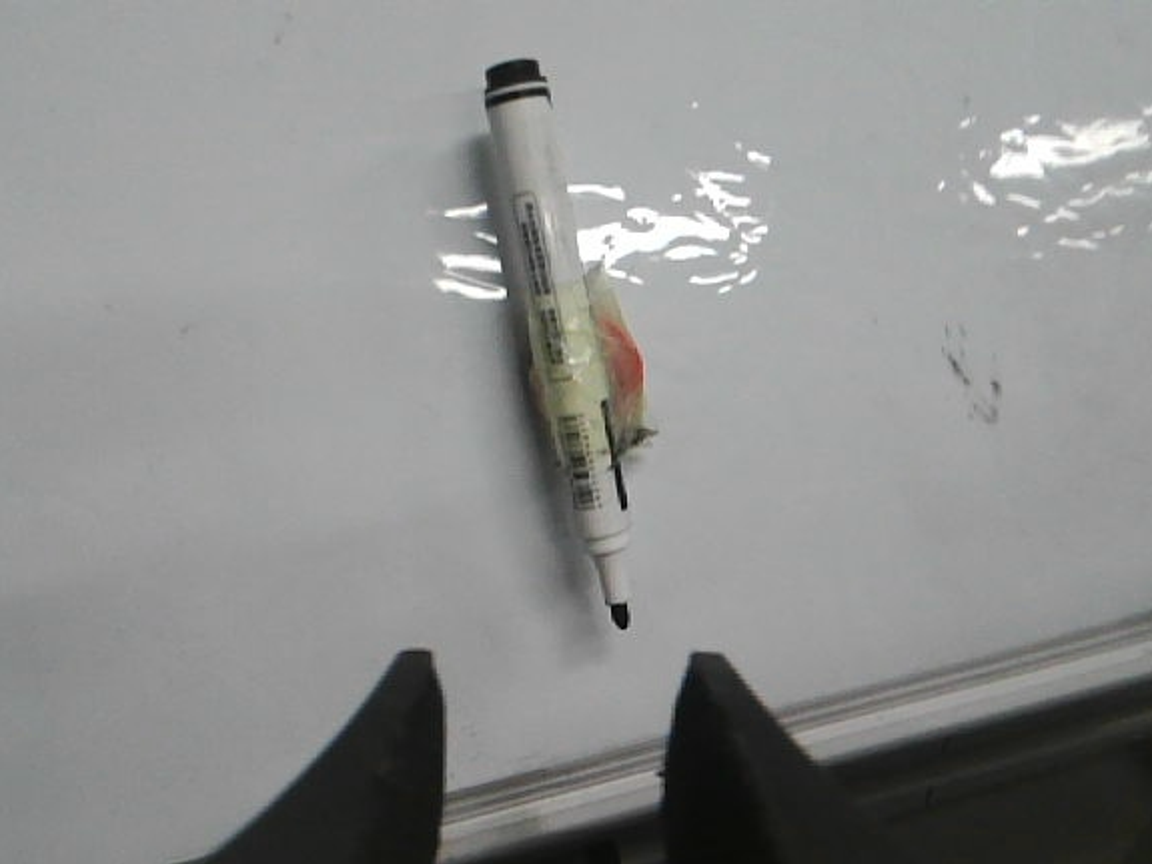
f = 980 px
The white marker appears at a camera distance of 230 millimeters.
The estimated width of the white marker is 17 millimeters.
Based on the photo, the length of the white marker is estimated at 138 millimeters.
